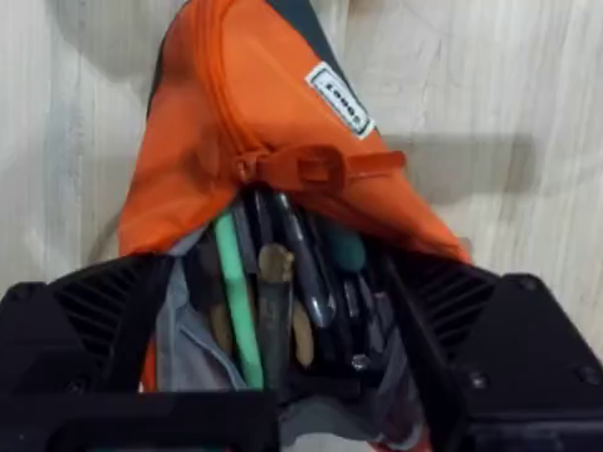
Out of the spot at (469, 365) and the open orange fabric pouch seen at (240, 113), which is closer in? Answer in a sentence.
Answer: Between the spot at (469, 365) and the open orange fabric pouch seen at (240, 113), the lens is nearest to the spot at (469, 365).
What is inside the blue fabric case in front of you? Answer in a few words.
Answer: The case is orange; it holds pens.
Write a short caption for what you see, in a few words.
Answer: Gripper over an open pencil case
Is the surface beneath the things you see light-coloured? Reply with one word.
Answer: Yes
